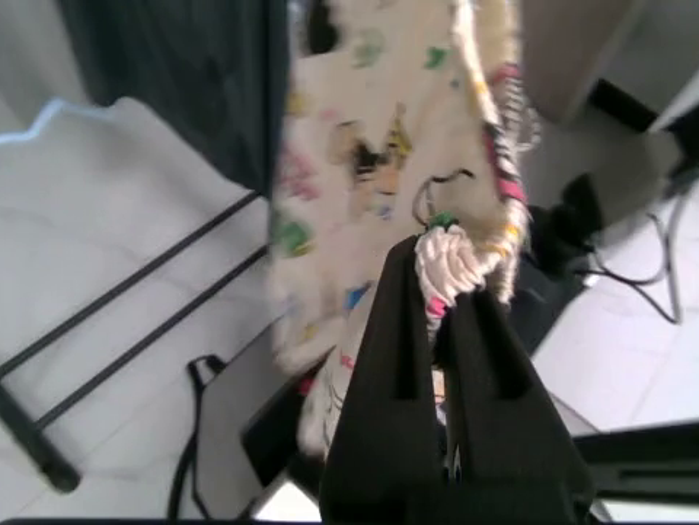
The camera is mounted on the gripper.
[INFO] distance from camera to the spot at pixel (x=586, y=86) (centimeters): 142.3
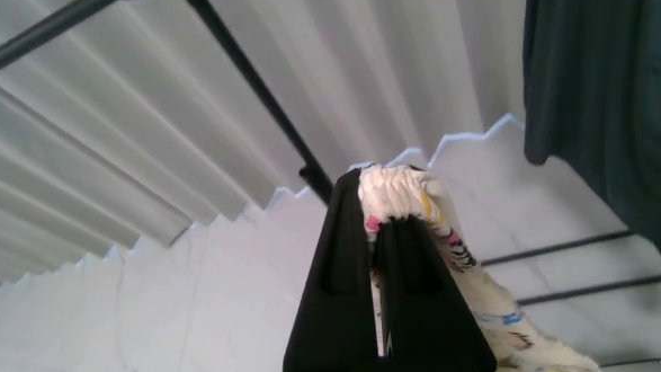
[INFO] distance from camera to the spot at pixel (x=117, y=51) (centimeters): 112.5
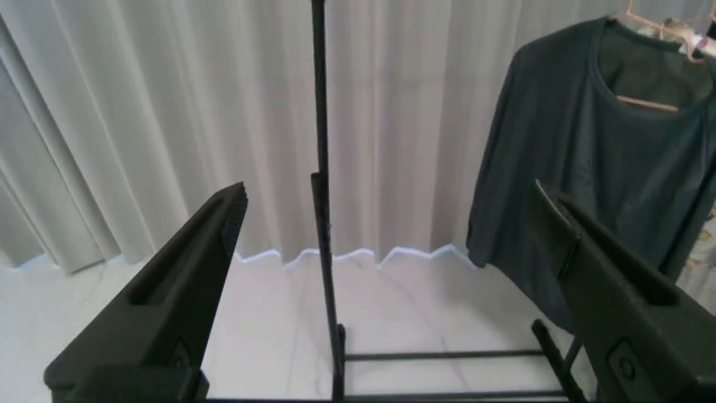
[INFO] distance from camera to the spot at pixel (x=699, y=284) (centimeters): 94.6
